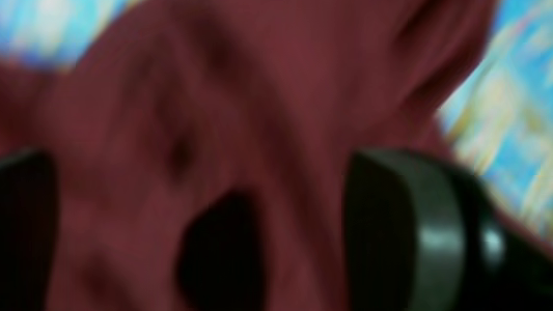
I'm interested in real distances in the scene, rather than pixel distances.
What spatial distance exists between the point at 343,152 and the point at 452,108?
0.246 feet

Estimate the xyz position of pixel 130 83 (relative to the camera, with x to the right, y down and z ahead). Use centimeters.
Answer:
(-4.9, -2.4, 18.9)

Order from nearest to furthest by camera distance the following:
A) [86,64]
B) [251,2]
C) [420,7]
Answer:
[86,64], [251,2], [420,7]

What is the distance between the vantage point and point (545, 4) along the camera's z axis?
326 millimetres

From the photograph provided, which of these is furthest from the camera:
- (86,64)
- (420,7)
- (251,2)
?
(420,7)

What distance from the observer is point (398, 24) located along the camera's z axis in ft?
0.853

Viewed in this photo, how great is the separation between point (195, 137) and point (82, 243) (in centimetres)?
5.3

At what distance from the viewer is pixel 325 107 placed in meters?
0.225

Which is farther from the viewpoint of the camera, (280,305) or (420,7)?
(420,7)

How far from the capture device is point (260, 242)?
7.90 inches

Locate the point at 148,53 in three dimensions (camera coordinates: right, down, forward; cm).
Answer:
(-4.4, -3.4, 19.4)

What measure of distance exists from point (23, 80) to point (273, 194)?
3.64 inches

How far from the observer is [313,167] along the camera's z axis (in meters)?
0.214

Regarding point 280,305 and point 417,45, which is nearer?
point 280,305

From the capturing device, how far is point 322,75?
9.02 inches

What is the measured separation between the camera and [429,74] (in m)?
0.263

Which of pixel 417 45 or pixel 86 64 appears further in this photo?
pixel 417 45

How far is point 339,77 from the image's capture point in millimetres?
234

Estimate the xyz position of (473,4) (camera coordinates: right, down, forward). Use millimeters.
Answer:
(90, -69, 282)

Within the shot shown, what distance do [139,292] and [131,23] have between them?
0.299 ft

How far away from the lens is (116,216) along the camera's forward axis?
0.176m
